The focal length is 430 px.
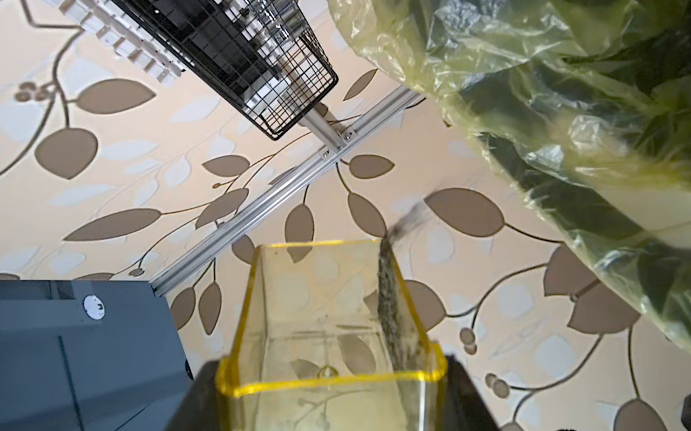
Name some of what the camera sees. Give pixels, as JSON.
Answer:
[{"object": "clear yellow tray", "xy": [326, 355]}]

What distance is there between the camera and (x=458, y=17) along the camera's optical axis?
142mm

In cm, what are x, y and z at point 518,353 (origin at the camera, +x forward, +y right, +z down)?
(80.7, 30.4, 22.1)

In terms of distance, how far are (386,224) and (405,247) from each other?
5.9 centimetres

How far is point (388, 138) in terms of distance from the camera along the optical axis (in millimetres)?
926

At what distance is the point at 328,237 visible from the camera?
943 mm

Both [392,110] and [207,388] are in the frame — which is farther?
[392,110]

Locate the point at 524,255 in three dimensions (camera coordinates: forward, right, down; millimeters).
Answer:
(819, 329, 63)

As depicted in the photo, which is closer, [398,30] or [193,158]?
[398,30]

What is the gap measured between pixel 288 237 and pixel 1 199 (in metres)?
0.529

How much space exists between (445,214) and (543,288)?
0.683 feet

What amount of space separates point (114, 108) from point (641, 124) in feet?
1.870

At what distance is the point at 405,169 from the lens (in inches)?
35.69

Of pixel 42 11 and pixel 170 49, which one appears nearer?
pixel 170 49

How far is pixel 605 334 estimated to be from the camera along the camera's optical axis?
76.8cm

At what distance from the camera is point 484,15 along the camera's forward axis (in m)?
0.139

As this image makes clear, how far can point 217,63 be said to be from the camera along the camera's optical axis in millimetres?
330

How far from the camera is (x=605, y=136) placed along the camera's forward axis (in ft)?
0.568
